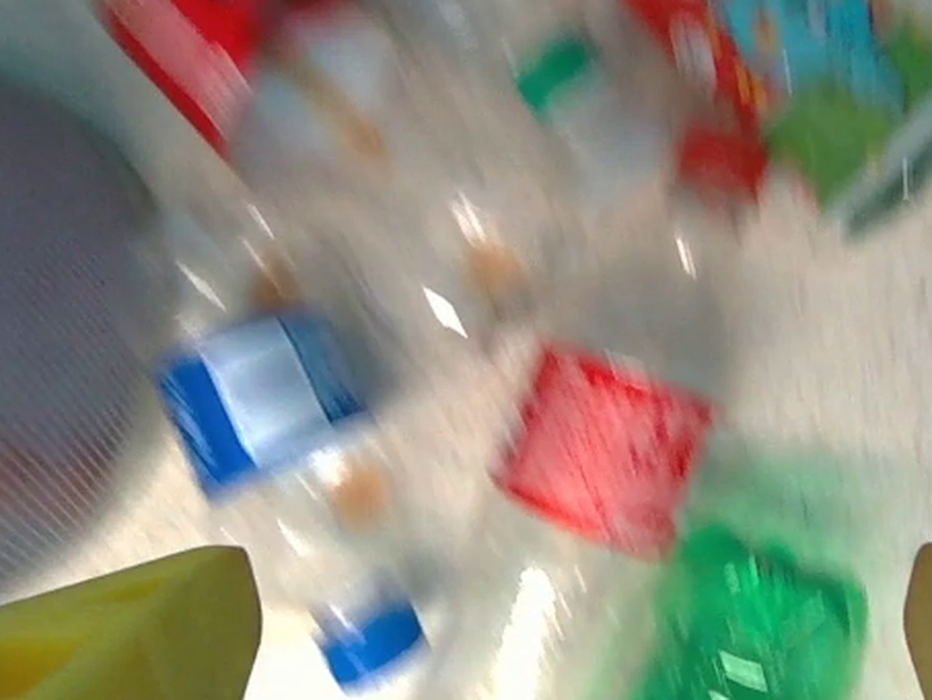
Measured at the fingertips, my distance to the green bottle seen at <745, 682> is 0.155 m.
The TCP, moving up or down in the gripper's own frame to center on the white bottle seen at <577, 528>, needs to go 0.084 m down.
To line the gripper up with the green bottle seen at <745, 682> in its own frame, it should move 0.047 m right and 0.123 m down.
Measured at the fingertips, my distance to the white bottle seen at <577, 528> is 0.131 m.
